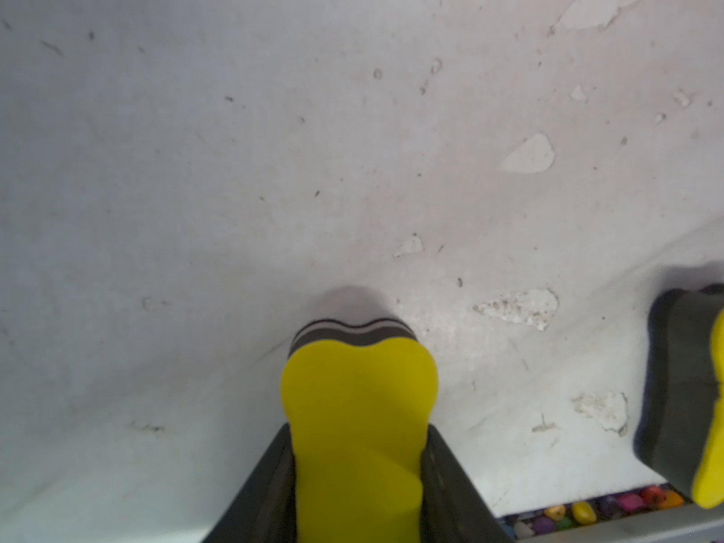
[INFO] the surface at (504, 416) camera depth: 11.0 cm.
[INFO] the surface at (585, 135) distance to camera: 9.7 cm.
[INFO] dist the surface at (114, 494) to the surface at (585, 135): 17.9 cm.
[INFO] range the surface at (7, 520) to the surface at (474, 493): 13.1 cm.
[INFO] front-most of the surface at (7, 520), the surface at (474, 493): The surface at (474, 493).
